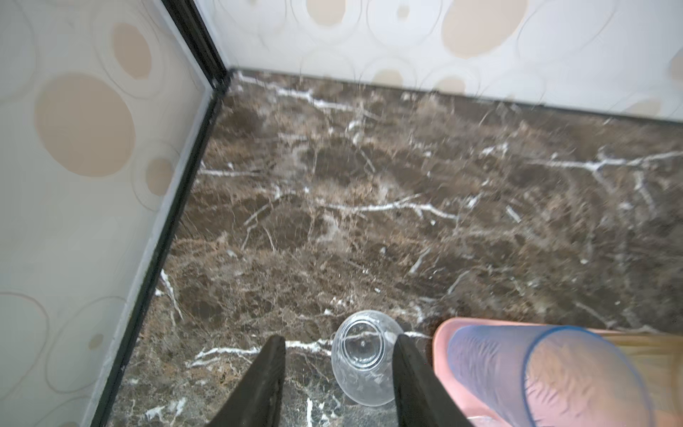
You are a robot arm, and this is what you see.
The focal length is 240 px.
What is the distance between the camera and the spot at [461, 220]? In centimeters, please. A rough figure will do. The camera is 34 cm from the spot at [461, 220].
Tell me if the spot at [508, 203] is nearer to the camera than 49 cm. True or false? true
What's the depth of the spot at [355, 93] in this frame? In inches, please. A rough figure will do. It's 16 in away.
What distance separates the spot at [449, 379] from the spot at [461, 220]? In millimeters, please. That's roughly 189 mm.
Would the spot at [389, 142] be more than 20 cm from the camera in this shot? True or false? true
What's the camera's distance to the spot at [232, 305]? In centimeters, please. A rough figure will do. Roughly 31 cm.
